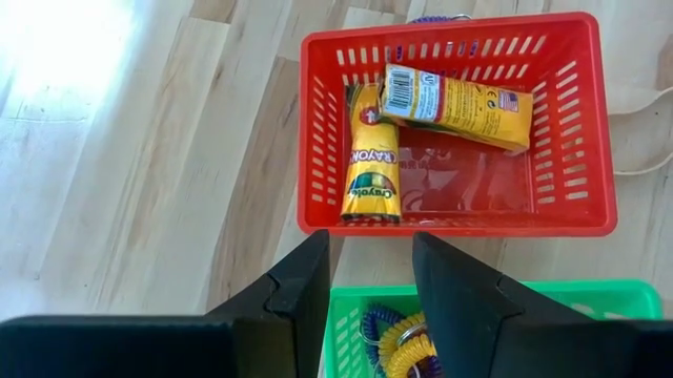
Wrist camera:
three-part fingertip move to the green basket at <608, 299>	Right by 123 millimeters; down by 52 millimeters; forward by 42 millimeters
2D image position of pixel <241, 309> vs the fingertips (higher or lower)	Lower
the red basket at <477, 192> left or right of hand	Right
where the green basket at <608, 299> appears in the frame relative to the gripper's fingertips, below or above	Below
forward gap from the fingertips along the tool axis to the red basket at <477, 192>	109 millimeters
